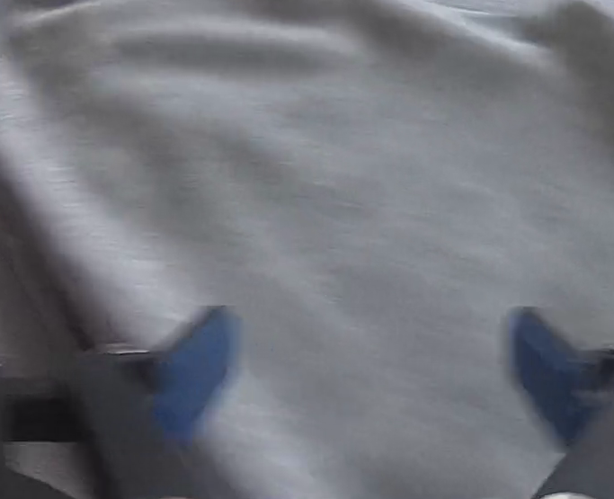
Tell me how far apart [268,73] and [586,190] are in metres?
0.138

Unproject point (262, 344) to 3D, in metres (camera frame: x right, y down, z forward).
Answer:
(-0.013, 0.029, 0.199)

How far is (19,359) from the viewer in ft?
0.664

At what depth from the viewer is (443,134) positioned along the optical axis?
246 millimetres

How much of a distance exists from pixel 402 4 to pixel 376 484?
21.5cm

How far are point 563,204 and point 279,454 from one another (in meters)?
0.127

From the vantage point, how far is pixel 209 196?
0.778 feet

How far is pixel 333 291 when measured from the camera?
20.8 centimetres

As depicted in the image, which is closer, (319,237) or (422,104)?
(319,237)

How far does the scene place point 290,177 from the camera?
0.239 m

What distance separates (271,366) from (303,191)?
0.069m

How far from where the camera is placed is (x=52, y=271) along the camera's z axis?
21.4 centimetres

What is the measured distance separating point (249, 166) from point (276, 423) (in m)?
0.101

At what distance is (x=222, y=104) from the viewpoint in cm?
26.3

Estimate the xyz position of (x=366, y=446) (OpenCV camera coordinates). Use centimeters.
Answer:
(1.5, 5.3, 17.5)

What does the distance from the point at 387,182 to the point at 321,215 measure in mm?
27

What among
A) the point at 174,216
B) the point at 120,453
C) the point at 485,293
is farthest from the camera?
the point at 174,216

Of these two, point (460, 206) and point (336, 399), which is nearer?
point (336, 399)

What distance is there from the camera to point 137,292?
0.211 m

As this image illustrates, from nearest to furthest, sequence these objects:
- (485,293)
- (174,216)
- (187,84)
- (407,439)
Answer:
(407,439) → (485,293) → (174,216) → (187,84)

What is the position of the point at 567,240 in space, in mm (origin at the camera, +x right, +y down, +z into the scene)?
(86, -2, 210)

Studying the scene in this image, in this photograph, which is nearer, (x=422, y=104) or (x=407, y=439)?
(x=407, y=439)

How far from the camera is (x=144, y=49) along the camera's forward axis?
0.288 meters
